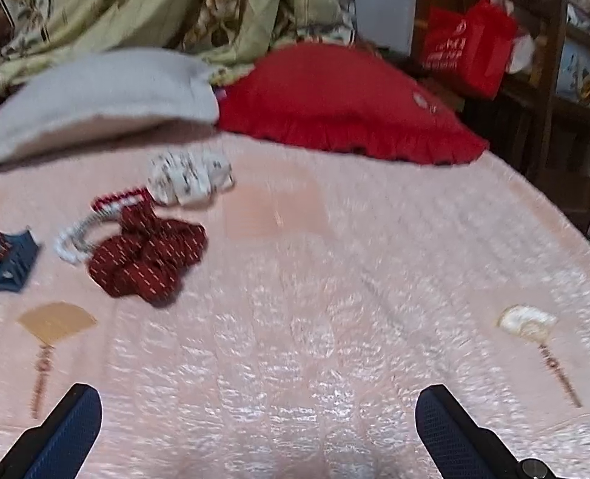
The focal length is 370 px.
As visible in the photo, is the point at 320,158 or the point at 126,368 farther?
the point at 320,158

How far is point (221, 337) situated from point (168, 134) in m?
0.365

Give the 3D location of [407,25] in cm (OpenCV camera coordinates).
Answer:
(41.0, -75.8, 112.5)

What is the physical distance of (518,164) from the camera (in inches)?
38.24

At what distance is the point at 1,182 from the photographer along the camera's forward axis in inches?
16.35

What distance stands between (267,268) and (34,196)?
12.68 inches

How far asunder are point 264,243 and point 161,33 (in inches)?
30.83

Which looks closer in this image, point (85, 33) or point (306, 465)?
point (306, 465)

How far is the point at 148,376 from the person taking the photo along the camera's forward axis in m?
0.217

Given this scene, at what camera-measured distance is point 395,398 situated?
0.216m

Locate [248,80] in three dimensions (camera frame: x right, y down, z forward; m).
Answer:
(-0.071, -0.265, 0.579)

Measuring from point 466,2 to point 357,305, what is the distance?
1.305 meters

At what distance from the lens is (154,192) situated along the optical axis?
0.357 metres

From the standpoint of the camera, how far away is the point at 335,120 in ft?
1.603

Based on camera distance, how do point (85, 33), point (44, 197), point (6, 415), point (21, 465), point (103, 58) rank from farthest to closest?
1. point (85, 33)
2. point (103, 58)
3. point (44, 197)
4. point (6, 415)
5. point (21, 465)

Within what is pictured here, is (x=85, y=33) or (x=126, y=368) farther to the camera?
(x=85, y=33)

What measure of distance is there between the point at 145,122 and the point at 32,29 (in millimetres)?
781

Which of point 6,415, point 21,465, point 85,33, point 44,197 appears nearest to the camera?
point 21,465

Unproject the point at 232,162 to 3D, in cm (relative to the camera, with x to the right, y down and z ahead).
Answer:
(-7.4, -9.3, 44.1)

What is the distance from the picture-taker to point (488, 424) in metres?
0.201

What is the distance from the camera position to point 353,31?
97.6 centimetres

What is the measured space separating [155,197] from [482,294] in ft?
1.058

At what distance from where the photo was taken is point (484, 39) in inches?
34.62
